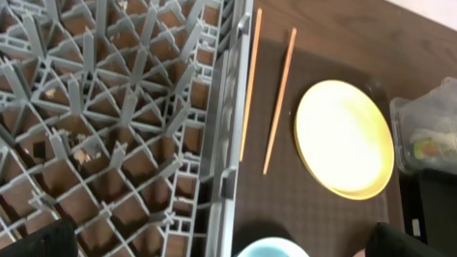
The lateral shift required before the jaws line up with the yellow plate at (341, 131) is 7.3 inches to the right.
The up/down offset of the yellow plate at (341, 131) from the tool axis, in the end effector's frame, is 6.0 inches down.
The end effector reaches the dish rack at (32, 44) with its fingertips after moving 7.8 inches to the left, 0.2 inches up and 10.0 inches forward.
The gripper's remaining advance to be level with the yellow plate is 14.5 inches.
